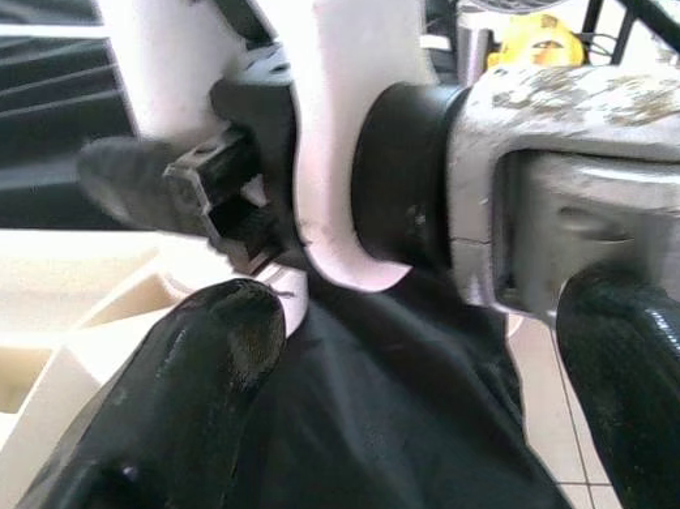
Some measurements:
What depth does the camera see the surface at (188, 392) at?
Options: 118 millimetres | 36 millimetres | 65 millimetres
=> 65 millimetres
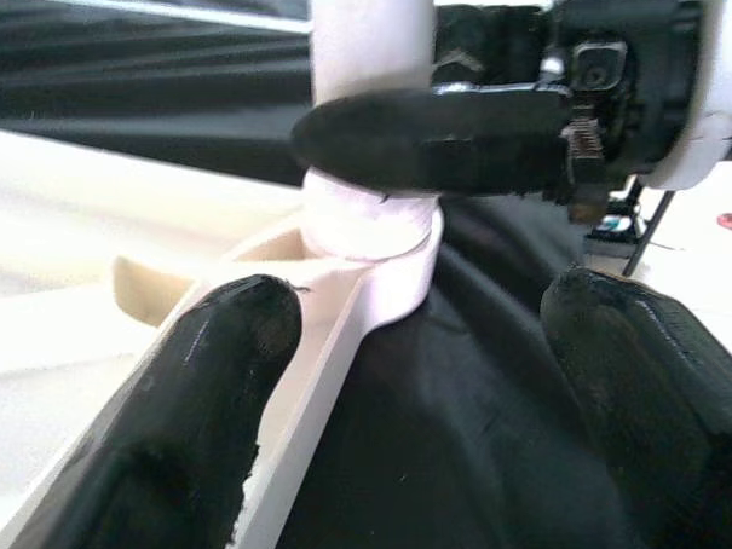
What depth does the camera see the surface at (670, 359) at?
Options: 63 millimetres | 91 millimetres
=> 63 millimetres
